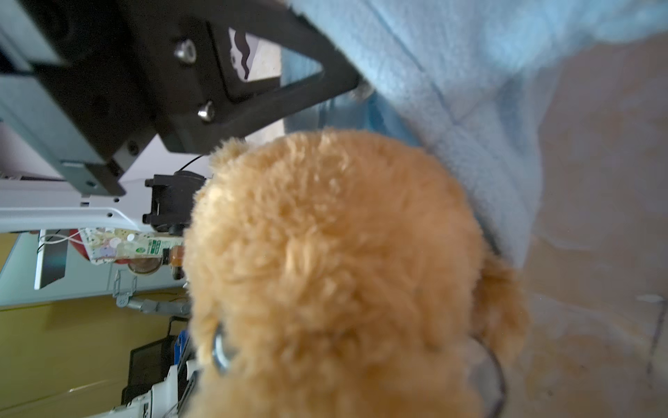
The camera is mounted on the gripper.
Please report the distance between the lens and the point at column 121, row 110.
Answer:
about 0.081 meters
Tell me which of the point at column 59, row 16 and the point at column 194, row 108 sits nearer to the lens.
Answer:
the point at column 59, row 16
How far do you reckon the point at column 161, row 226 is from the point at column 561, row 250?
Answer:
about 0.385 meters
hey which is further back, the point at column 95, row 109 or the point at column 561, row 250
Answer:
the point at column 561, row 250
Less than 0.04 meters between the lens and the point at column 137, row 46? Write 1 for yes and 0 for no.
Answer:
0
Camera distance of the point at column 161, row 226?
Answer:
about 0.309 meters
